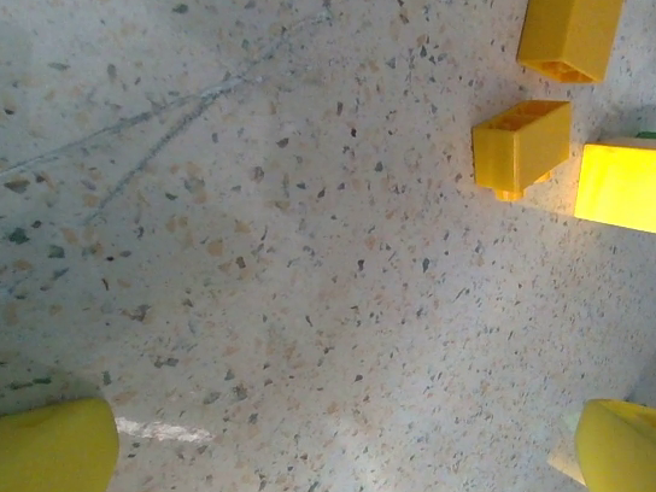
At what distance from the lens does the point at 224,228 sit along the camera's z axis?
9.9 centimetres

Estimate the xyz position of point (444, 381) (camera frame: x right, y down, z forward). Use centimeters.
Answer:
(4.2, 4.9, 16.9)

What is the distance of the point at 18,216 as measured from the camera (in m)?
0.076

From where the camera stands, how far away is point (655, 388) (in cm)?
38.2

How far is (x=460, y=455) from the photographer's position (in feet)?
0.628

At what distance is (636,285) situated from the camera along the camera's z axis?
28.1 cm

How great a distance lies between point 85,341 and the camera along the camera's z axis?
0.285 ft

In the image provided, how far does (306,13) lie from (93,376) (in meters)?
0.084

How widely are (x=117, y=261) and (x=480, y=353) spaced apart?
0.141 meters

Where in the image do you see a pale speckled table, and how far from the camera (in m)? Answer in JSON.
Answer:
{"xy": [253, 262], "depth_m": 0.106}

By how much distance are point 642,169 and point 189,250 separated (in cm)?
17.3

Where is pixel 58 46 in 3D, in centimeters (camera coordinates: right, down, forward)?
(-4.2, -3.1, 7.3)

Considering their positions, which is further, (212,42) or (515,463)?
(515,463)

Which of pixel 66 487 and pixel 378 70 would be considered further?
pixel 378 70

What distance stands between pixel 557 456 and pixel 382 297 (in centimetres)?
20.9

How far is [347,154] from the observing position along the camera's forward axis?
0.115 meters

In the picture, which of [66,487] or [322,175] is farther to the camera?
[322,175]

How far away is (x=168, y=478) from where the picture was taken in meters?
0.106
